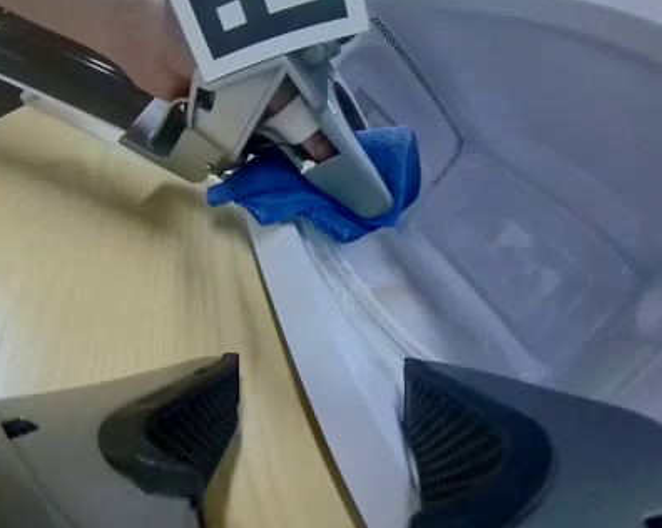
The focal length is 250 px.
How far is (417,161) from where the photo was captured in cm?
16.4

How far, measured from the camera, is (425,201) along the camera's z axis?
1.225 feet

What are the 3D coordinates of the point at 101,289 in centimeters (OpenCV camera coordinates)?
(-11.1, 1.6, 9.6)

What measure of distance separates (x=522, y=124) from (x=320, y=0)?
0.838 ft

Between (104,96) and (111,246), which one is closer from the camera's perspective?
(111,246)

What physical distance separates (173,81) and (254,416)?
0.168 meters

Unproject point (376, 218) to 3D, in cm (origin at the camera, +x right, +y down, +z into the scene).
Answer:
(3.4, -3.4, 18.3)

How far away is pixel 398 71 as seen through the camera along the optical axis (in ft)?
0.688

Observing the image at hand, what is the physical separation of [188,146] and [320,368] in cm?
13.6

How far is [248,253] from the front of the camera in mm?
192

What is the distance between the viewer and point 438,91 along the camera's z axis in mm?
235

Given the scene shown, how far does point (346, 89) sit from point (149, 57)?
0.411ft

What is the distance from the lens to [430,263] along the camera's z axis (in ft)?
1.058

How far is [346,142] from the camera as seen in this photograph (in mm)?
114

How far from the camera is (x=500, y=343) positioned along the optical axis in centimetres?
26.9

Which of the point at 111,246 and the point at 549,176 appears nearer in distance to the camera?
the point at 111,246

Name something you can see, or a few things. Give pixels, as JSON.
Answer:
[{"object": "microwave", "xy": [584, 89]}]

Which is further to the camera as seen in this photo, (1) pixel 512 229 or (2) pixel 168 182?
(1) pixel 512 229
